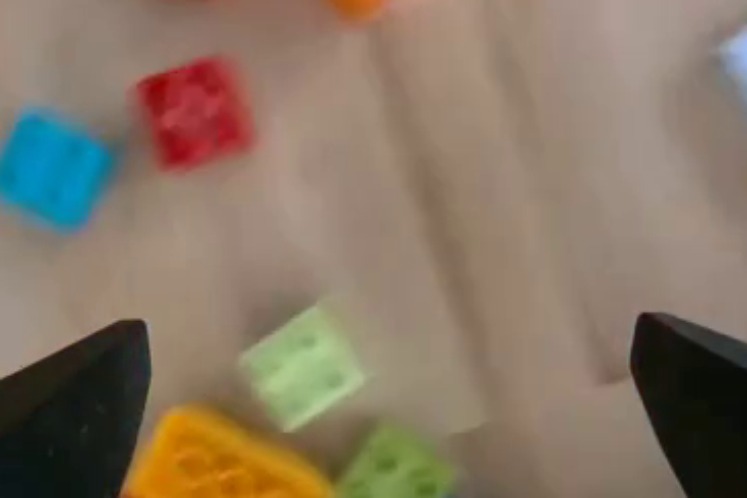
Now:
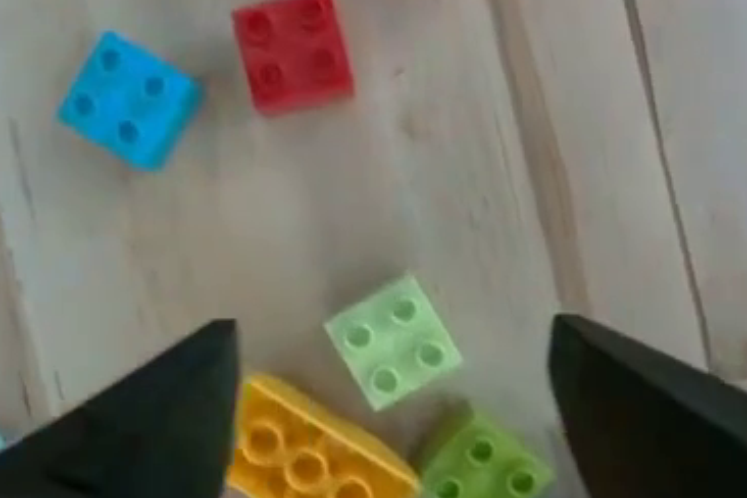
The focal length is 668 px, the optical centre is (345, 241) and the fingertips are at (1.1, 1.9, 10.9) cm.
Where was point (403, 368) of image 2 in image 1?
[310, 392]
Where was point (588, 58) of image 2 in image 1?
[463, 100]
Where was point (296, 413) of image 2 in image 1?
[221, 440]
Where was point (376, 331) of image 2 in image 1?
[285, 360]
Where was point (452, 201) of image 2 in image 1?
[350, 237]
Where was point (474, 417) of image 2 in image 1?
[383, 432]
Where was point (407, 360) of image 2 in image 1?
[314, 384]
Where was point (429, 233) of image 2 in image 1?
[332, 269]
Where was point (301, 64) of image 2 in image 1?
[202, 124]
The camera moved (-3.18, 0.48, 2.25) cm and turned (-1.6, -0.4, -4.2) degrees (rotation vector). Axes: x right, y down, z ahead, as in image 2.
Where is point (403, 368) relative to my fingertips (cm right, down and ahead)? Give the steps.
Same point in image 1: (310, 392)
Lens distortion: small
Corrected for the turn = (310, 392) rotated by (1.6, 0.4, 4.2) degrees = (305, 370)
Shift in x = 305 − 403 = -98 px
Pixels from centre = 305 − 345 = -40 px
Depth = (focal length × move right − pixels from centre × move ahead) ÷ shift = (668 × (-3.18) − (-40) × 2.25) ÷ (-98) = (-2124.24 − (-90)) ÷ (-98) = -2034.24 ÷ (-98) = 20.8 cm
Right of the camera = (x − centre x) × depth ÷ focal length = (403 − 345) × 20.8 ÷ 668 = 1.8 cm
Down from the camera = (y − centre y) × depth ÷ focal length = (368 − 241) × 20.8 ÷ 668 = 4.0 cm
From the fingertips = (right, down, depth) − fingertips = (1.8, 4.0, 20.8) − (1.1, 1.9, 10.9) = (0.7, 2.1, 9.9) cm
Would closing now pinch that exact spot? no
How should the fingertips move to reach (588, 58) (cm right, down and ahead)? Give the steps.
Same point in image 1: (463, 100)
Lens distortion: small
Corrected for the turn = (463, 100) rotated by (1.6, 0.4, 4.2) degrees = (479, 89)
Shift in x = 479 − 588 = -109 px
Pixels from centre = 479 − 345 = 134 px
Depth = (focal length × move right − pixels from centre × move ahead) ÷ shift = (668 × (-3.18) − 134 × 2.25) ÷ (-109) = (-2124.24 − 301.5) ÷ (-109) = -2425.74 ÷ (-109) = 22.3 cm
Right of the camera = (x − centre x) × depth ÷ focal length = (588 − 345) × 22.3 ÷ 668 = 8.1 cm
Down from the camera = (y − centre y) × depth ÷ focal length = (58 − 241) × 22.3 ÷ 668 = -6.1 cm
From the fingertips = (right, down, depth) − fingertips = (8.1, -6.1, 22.3) − (1.1, 1.9, 10.9) = (7.0, -8.0, 11.4) cm
Would closing now pinch that exact spot? no
